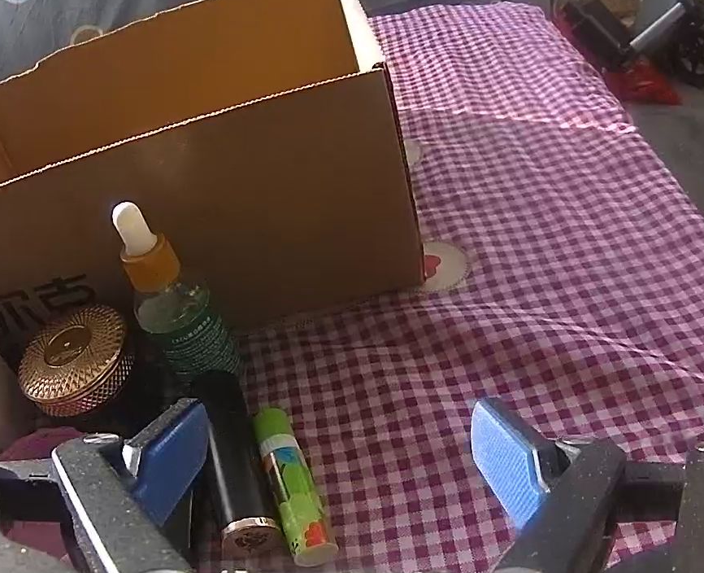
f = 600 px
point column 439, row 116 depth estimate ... 394 millimetres
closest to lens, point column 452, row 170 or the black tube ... the black tube
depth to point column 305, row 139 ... 222 millimetres
